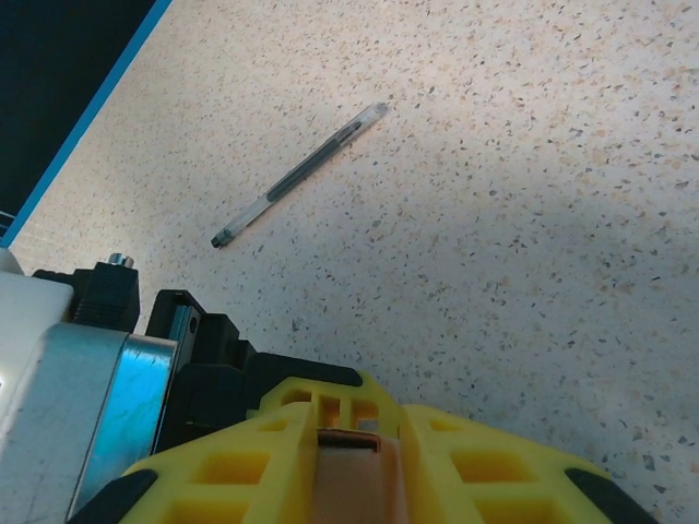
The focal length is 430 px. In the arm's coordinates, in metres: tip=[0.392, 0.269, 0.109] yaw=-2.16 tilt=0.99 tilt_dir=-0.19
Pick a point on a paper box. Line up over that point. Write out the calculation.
Paper box: pixel (347, 445)
Spot straight below the gripper: (483, 437)
Error right in the picture ~ -0.004 m
Error up in the picture ~ -0.004 m
Picture right, in the arm's axes = (cos(yaw), sin(yaw)) = (cos(-2.16), sin(-2.16)) = (-0.556, -0.831)
Picture up, in the arm's axes = (-sin(yaw), cos(yaw)) = (0.831, -0.556)
Move = error right * picture right + error up * picture up = -0.004 * (-0.556, -0.831) + (-0.004) * (0.831, -0.556) = (-0.001, 0.006) m
Goal = tip + move = (0.392, 0.269) + (-0.001, 0.006) = (0.391, 0.275) m
Length of the move = sqrt((-0.001)**2 + 0.006**2) = 0.006 m
Lined up before the move (within 0.02 m)? 0.006 < 0.02, so yes
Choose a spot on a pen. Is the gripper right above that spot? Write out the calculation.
Pen: pixel (300, 173)
Spot straight below the gripper: (483, 437)
Error right in the picture ~ -0.093 m
Error up in the picture ~ 0.158 m
Picture right, in the arm's axes = (cos(yaw), sin(yaw)) = (cos(-2.16), sin(-2.16)) = (-0.556, -0.831)
Picture up, in the arm's axes = (-sin(yaw), cos(yaw)) = (0.831, -0.556)
Move = error right * picture right + error up * picture up = -0.093 * (-0.556, -0.831) + 0.158 * (0.831, -0.556) = (0.183, -0.011) m
Goal = tip + move = (0.392, 0.269) + (0.183, -0.011) = (0.575, 0.258) m
Length of the move = sqrt(0.183**2 + (-0.011)**2) = 0.183 m
Lined up (within 0.02 m)? 0.183 >= 0.02, so no
